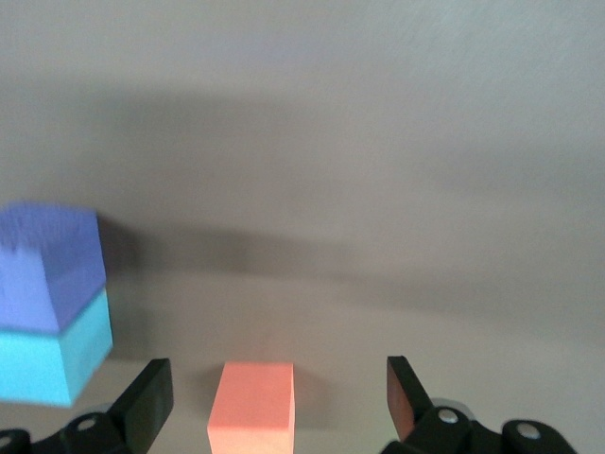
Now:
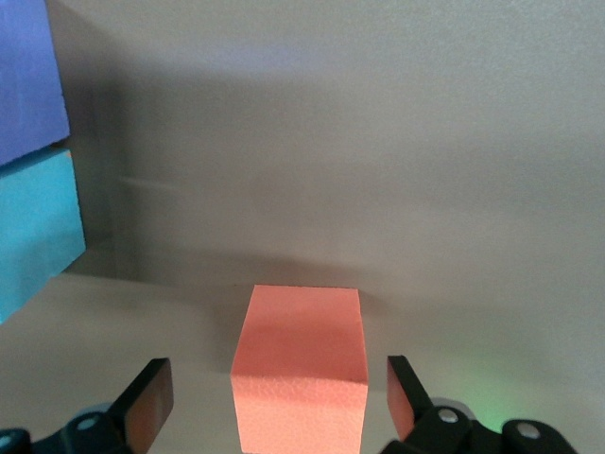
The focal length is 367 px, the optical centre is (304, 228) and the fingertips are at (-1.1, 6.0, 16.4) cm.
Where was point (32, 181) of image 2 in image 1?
[86, 316]
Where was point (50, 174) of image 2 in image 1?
[95, 307]
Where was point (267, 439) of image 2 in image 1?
out of view
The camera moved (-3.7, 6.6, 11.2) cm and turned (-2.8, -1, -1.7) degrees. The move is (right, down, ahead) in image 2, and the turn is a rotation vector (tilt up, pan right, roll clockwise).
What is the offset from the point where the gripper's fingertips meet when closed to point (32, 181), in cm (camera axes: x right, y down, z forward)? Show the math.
Same point in image 1: (86, 316)
Lens distortion: small
With the camera's turn undone = (86, 316) rotated by (2.8, 1, 1.7) degrees = (94, 290)
Parallax in y = 290 - 181 = 109 px
Pixels from centre = 290 - 228 = 62 px
Depth = (focal length × move down - pixels from centre × move ahead) / parallax = (367 × 6.6 - 62 × 11.2) / 109 = (2422.2 - 694.4) / 109 = 1727.8 / 109 = 15.9 cm
Right of the camera = (x - centre x) × depth / focal length = (32 - 304) × 15.9 / 367 = -11.8 cm
Down from the camera = (y - centre y) × depth / focal length = (181 - 228) × 15.9 / 367 = -2.0 cm
From the fingertips = (right, down, depth) - fingertips = (-11.8, -2.0, 15.9) - (-1.1, 6.0, 16.4) = (-10.7, -8.0, -0.5) cm
Would the fingertips close on that exact spot? no
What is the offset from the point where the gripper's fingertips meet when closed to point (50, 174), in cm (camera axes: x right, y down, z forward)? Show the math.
Same point in image 1: (95, 307)
Lens distortion: small
With the camera's turn undone = (95, 307) rotated by (2.8, 1, 1.7) degrees = (103, 282)
Parallax in y = 282 - 174 = 108 px
Pixels from centre = 282 - 228 = 54 px
Depth = (focal length × move down - pixels from centre × move ahead) / parallax = (367 × 6.6 - 54 × 11.2) / 108 = (2422.2 - 604.8) / 108 = 1817.4 / 108 = 16.8 cm
Right of the camera ≈ -11.8 cm
Down from the camera ≈ -2.5 cm
From the fingertips = (right, down, depth) - fingertips = (-11.8, -2.5, 16.8) - (-1.1, 6.0, 16.4) = (-10.7, -8.5, 0.4) cm
Would the fingertips close on that exact spot? no
